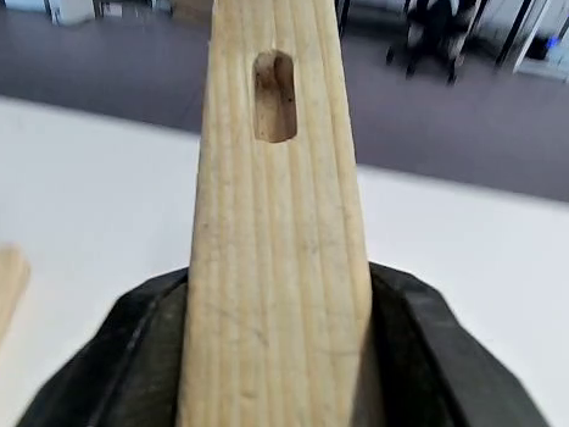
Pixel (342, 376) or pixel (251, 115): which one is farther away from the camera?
pixel (251, 115)
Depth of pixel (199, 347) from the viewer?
7.1 centimeters
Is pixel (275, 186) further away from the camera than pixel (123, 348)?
yes
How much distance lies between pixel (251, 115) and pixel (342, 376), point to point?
6.5 centimeters
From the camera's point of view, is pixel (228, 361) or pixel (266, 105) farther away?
pixel (266, 105)
